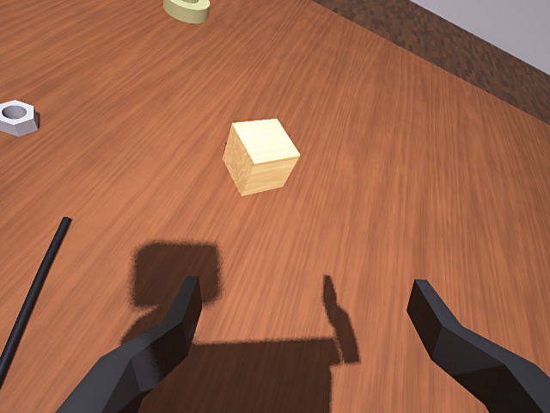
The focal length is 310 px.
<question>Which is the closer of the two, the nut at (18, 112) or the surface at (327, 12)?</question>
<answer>the nut at (18, 112)</answer>
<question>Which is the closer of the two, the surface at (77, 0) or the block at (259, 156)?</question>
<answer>the block at (259, 156)</answer>
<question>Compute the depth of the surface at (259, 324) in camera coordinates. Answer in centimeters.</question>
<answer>roughly 23.7 centimeters</answer>
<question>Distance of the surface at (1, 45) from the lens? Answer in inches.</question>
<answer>roughly 12.2 inches</answer>
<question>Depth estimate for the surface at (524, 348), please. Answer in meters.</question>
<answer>roughly 0.305 meters</answer>
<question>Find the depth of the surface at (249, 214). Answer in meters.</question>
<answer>roughly 0.290 meters</answer>
